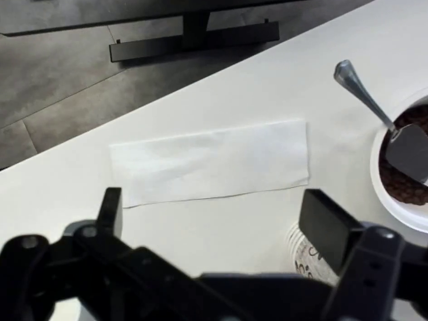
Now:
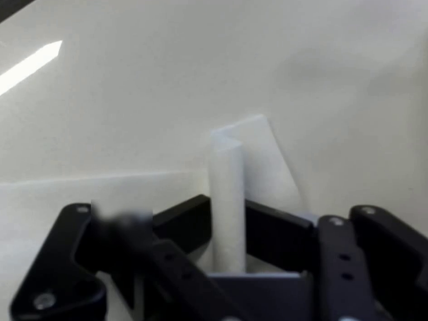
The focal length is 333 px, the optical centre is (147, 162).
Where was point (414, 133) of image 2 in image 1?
[354, 169]
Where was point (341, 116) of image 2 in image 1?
[326, 155]
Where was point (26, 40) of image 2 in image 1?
[202, 93]
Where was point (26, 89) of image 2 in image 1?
[198, 114]
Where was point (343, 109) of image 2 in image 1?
[327, 152]
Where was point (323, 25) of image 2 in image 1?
[333, 114]
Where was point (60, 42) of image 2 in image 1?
[216, 97]
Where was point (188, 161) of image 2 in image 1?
[255, 158]
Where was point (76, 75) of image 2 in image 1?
[220, 113]
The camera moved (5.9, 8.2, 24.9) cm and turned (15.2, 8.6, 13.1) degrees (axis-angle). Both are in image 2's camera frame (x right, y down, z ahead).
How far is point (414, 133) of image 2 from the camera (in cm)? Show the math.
Same point in image 1: (354, 169)
Lens distortion: small
Corrected for the turn = (354, 169) rotated by (-15.2, -8.6, -13.1) degrees = (300, 215)
Shift in x = 300 − 414 = -114 px
Pixels from centre = 300 − 147 = 153 px
Depth = (focal length × move right − pixels from centre × move ahead) / shift = (333 × 5.9 − 153 × 24.9) / (-114) = (1964.7 − 3809.7) / (-114) = -1845 / (-114) = 16.2 cm
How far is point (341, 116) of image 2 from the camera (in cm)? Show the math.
Same point in image 1: (326, 155)
Lens distortion: small
Corrected for the turn = (326, 155) rotated by (-15.2, -8.6, -13.1) degrees = (272, 208)
Shift in y = 208 − 116 = 92 px
Pixels from centre = 208 − 162 = 46 px
Depth = (focal length × move down − pixels from centre × move ahead) / shift = (333 × 8.2 − 46 × 24.9) / 92 = (2730.6 − 1145.4) / 92 = 1585.2 / 92 = 17.2 cm
